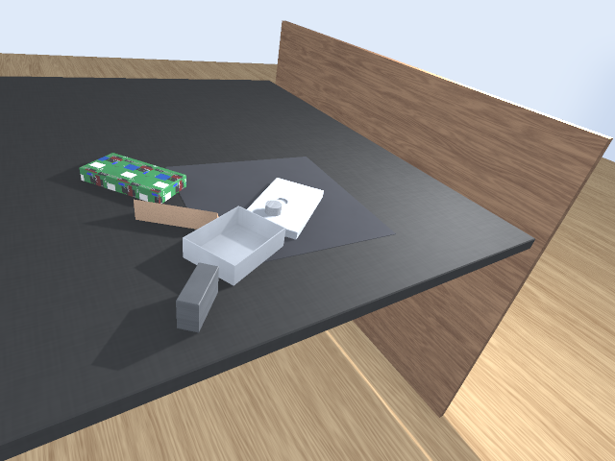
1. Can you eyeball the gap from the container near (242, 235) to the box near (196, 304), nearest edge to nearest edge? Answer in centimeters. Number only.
2.5
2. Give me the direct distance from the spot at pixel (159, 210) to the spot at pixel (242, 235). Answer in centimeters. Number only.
14.5
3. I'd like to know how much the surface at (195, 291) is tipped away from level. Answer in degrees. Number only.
0
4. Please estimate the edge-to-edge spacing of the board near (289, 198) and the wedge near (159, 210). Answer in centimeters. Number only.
3.6
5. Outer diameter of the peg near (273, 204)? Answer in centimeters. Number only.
3.0
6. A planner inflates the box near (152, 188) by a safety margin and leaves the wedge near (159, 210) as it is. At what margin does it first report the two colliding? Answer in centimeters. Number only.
2.5
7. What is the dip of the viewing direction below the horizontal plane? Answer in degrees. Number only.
33
